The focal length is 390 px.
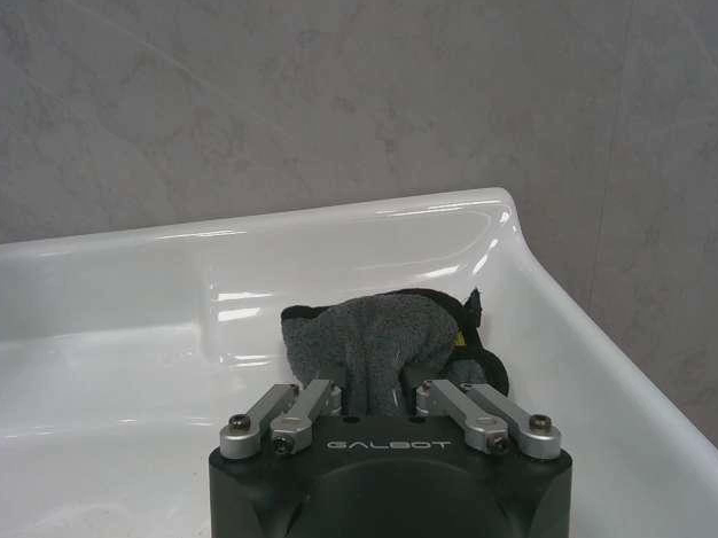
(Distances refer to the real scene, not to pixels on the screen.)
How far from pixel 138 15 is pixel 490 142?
9.54 inches

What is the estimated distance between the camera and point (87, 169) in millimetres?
270

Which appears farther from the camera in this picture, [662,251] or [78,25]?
[662,251]

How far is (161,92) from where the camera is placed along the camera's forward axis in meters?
0.255

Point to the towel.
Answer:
[374,333]

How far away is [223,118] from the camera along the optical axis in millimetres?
264

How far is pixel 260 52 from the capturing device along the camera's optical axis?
0.250m

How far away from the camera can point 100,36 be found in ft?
0.786

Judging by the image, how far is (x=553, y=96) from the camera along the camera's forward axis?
0.275 metres

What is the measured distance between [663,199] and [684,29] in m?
0.121

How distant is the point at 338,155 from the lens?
28.0cm

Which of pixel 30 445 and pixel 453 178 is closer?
pixel 30 445

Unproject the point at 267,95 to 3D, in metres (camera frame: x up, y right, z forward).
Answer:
(0.116, -0.061, 0.260)

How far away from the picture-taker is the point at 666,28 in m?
0.263

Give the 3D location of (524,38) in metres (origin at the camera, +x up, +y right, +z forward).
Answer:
(0.152, 0.109, 0.258)

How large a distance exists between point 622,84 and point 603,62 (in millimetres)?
22

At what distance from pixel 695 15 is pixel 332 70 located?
0.239 meters
